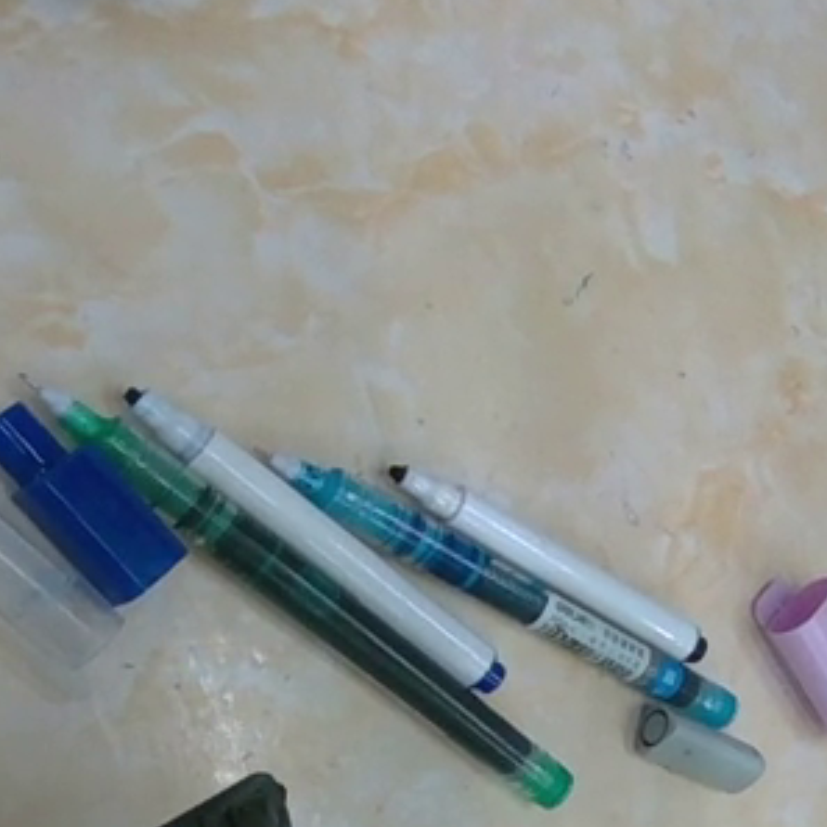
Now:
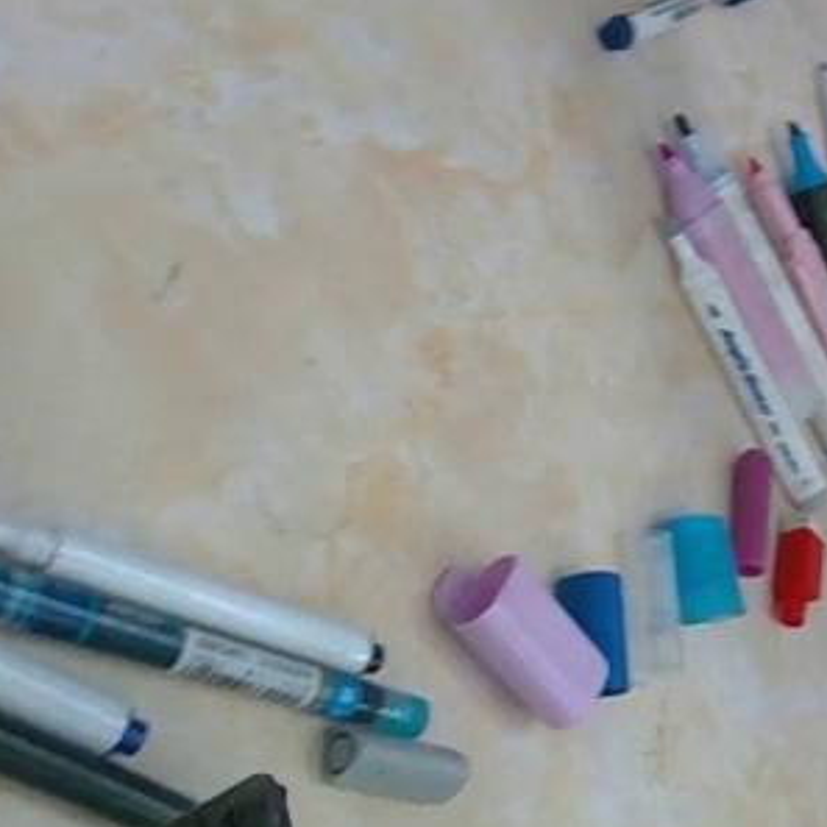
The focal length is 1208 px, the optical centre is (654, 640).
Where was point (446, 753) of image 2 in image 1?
[746, 748]
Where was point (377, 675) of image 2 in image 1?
[697, 664]
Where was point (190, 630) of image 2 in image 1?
[551, 594]
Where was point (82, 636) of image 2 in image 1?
[467, 583]
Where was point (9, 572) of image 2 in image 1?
[422, 518]
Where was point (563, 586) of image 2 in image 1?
out of view
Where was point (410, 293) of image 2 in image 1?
[777, 325]
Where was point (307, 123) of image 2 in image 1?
[713, 163]
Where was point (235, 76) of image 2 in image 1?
[660, 117]
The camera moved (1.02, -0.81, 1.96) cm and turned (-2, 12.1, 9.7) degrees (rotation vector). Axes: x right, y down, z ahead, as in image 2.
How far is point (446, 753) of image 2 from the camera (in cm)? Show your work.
Same point in image 1: (746, 748)
Lens distortion: small
Without the rotation = (746, 748) rotated by (2, -12.1, -9.7) degrees = (504, 711)
Disparity in x = 504 - 446 = 58 px
Pixels from centre = 504 - 654 = -150 px
Depth = (focal length * move right - pixels from centre * move ahead) / disparity = (1208 * 1.02 - (-150) * 1.96) / 58 = (1232.16 - (-294)) / 58 = 1526.16 / 58 = 26.3 cm
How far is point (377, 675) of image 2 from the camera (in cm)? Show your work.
Same point in image 1: (697, 664)
Lens distortion: small
Without the rotation = (697, 664) rotated by (2, -12.1, -9.7) degrees = (441, 636)
Disparity in x = 441 - 377 = 64 px
Pixels from centre = 441 - 654 = -213 px
Depth = (focal length * move right - pixels from centre * move ahead) / disparity = (1208 * 1.02 - (-213) * 1.96) / 64 = (1232.16 - (-417.48)) / 64 = 1649.64 / 64 = 25.8 cm
